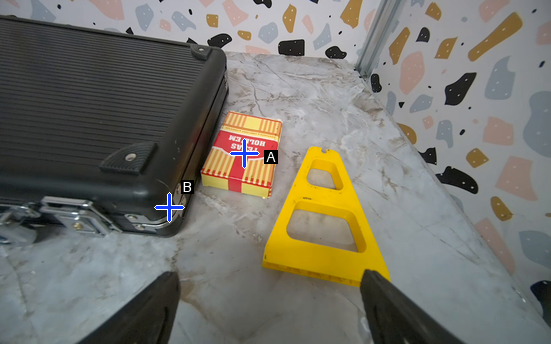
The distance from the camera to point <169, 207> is 13.0 cm.
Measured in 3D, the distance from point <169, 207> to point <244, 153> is 8.8 cm.
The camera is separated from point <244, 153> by 19.6 cm.
